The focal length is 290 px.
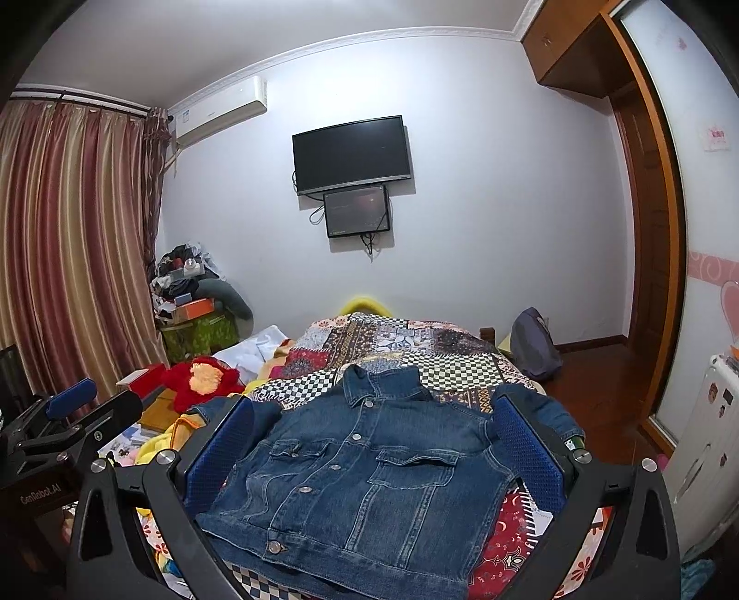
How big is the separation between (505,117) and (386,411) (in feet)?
6.450

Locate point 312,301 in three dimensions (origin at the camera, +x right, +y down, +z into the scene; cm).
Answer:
(-42.4, -7.1, 195.9)

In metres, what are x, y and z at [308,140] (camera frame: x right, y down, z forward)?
(-0.434, -1.142, 1.607)

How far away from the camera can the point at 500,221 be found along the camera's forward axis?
1.647m

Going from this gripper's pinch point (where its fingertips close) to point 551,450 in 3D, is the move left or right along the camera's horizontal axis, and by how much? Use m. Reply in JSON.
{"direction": "right", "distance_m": 0.056}

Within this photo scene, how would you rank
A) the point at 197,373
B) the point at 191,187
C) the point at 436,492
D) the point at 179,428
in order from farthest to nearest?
the point at 191,187 > the point at 197,373 > the point at 179,428 > the point at 436,492

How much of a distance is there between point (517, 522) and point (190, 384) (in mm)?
939

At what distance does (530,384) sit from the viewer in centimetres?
59.2

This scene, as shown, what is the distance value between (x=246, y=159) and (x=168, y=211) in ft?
3.012

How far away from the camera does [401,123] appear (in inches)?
59.40

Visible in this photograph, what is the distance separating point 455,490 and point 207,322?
1.855m

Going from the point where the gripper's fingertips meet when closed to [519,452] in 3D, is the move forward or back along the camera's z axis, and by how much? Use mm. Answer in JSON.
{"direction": "back", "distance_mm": 44}

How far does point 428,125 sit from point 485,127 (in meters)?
0.391

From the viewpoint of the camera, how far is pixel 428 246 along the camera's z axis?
1.759 metres

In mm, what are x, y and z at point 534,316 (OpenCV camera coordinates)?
(1054, 34, 1645)

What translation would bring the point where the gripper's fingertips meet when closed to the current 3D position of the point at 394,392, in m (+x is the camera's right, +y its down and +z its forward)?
(0.046, 0.144, 0.488)

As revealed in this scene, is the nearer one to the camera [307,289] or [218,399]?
[218,399]

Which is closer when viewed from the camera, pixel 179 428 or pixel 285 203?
pixel 179 428

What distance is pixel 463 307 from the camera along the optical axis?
183.3 cm

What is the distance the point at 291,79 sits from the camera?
152.5cm

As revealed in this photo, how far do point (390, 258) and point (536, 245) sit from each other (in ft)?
3.313

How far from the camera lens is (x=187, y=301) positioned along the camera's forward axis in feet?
5.098

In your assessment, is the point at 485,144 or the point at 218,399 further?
the point at 485,144

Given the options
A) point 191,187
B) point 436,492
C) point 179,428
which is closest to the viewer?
point 436,492

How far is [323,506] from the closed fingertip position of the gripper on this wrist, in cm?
25.7

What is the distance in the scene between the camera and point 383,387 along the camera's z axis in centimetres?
63.2

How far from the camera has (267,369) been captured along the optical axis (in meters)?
0.935
